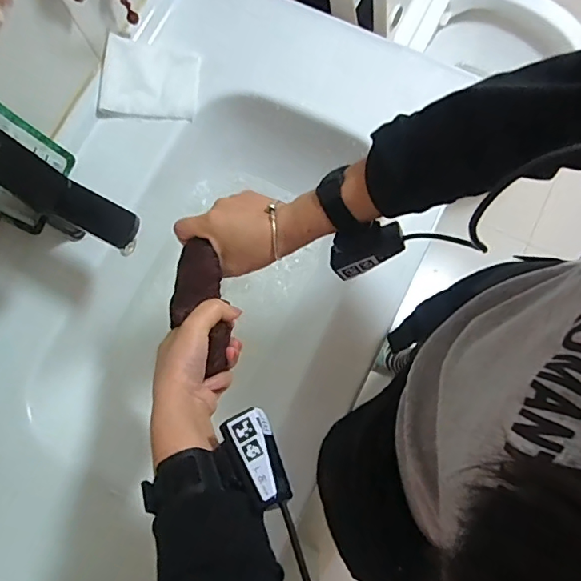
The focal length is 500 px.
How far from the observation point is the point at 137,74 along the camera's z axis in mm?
638

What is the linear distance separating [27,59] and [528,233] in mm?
616

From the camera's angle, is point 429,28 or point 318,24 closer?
point 318,24

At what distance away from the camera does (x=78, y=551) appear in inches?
21.36

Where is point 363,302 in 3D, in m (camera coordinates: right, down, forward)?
(0.087, 0.015, 0.592)

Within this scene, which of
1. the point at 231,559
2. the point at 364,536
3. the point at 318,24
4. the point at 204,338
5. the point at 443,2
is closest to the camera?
the point at 231,559

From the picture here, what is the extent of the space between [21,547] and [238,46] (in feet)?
2.158

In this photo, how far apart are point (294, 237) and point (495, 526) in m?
0.304

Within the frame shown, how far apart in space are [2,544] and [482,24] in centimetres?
137.9

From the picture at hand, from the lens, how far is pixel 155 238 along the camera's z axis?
71.1 cm

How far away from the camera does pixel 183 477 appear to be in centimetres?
35.3

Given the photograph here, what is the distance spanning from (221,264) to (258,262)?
36mm

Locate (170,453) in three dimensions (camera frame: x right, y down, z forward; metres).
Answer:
(-0.088, 0.119, 0.368)

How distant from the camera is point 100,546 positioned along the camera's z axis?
21.52 inches

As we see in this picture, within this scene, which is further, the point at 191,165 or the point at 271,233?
the point at 191,165

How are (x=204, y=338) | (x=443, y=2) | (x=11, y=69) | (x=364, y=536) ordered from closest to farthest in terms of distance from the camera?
1. (x=204, y=338)
2. (x=364, y=536)
3. (x=11, y=69)
4. (x=443, y=2)

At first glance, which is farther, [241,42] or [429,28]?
[429,28]

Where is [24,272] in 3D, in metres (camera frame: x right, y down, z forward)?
(-0.324, -0.022, 0.609)

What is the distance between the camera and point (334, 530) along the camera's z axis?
513mm

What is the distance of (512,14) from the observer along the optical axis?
1166 millimetres

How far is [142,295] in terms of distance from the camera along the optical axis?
704 mm

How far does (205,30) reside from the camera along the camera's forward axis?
67.2 centimetres

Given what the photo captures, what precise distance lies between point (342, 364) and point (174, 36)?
1.595 feet
